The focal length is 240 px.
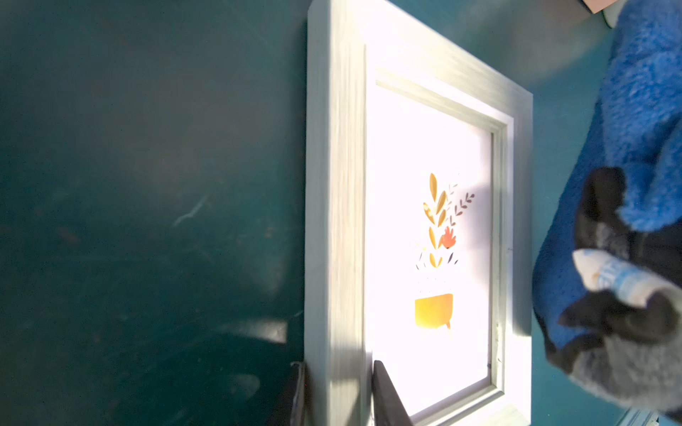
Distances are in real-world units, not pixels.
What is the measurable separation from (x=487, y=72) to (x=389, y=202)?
0.291 ft

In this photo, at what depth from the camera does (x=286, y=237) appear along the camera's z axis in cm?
9.3

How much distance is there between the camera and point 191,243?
0.08 meters

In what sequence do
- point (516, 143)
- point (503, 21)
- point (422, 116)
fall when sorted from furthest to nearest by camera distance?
point (503, 21) > point (516, 143) > point (422, 116)

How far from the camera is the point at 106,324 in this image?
0.07 m

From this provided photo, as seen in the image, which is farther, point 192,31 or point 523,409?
point 523,409

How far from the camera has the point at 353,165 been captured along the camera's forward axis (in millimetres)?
83

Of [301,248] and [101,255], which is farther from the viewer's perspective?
[301,248]

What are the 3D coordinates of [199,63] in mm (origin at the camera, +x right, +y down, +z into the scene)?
(-46, -49, 79)

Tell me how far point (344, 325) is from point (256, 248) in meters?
0.04

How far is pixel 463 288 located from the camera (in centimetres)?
13.1

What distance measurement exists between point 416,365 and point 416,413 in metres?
0.02

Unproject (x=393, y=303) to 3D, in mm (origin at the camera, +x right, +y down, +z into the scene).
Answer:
(25, 35, 107)

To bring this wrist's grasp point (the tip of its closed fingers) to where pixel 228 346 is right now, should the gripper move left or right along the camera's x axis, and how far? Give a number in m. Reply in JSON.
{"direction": "left", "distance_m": 0.038}

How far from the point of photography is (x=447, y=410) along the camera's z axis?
12.3 centimetres

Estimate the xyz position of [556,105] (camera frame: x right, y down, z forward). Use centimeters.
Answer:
(18.7, -9.2, 20.5)

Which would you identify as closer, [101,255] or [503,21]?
[101,255]

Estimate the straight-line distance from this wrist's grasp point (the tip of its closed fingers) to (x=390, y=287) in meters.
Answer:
0.03

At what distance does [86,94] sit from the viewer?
6.7 centimetres

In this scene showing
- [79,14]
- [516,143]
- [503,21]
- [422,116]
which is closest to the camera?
[79,14]

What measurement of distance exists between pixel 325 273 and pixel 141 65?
0.08 m

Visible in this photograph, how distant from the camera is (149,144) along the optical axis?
0.07 metres

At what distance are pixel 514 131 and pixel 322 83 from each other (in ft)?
0.41

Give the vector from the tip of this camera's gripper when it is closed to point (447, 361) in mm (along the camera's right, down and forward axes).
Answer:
(57, 18, 29)

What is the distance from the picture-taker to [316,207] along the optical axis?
83mm

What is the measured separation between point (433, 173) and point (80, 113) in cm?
13.2

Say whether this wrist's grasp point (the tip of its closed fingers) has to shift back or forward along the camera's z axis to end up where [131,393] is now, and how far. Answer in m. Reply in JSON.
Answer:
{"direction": "back", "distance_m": 0.025}
